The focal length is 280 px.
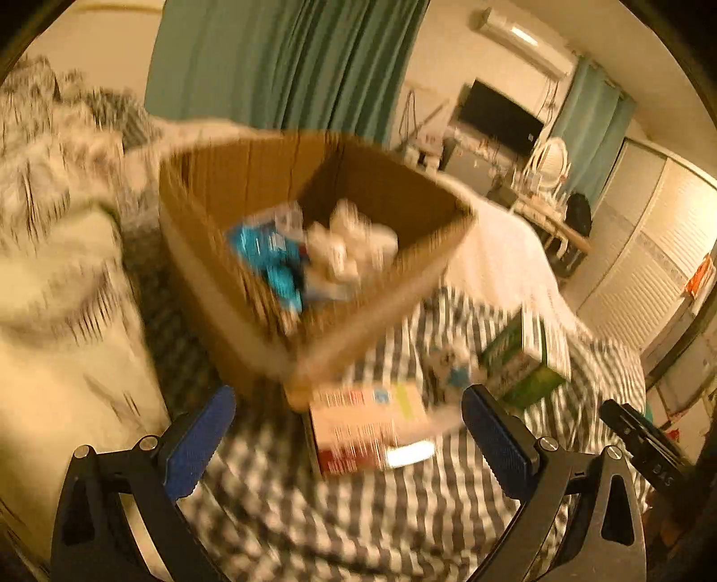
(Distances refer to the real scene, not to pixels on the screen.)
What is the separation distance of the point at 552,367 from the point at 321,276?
0.791ft

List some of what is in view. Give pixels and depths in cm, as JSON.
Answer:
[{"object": "pink carton", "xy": [363, 425], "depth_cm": 20.1}, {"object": "checked bedspread", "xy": [359, 515], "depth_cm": 16.9}]

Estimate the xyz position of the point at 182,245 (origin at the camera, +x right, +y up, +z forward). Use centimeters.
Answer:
(-11.6, 4.3, 16.5)

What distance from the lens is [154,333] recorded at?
0.721ft

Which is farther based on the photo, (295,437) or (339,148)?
(339,148)

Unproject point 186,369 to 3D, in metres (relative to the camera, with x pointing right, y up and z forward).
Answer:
(-0.146, -0.057, 0.212)

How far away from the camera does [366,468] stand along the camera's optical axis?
177 mm

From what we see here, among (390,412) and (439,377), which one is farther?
(439,377)

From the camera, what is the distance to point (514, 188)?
184.2cm

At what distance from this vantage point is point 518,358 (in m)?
0.231

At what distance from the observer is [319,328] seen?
117mm

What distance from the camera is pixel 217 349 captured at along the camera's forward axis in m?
0.179

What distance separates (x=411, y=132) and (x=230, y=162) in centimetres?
221.9

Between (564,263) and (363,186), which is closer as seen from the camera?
(363,186)

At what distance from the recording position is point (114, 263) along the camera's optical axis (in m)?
0.149

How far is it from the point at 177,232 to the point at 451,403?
285 millimetres

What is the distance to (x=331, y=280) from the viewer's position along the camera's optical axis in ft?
0.735

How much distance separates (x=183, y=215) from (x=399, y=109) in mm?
2343
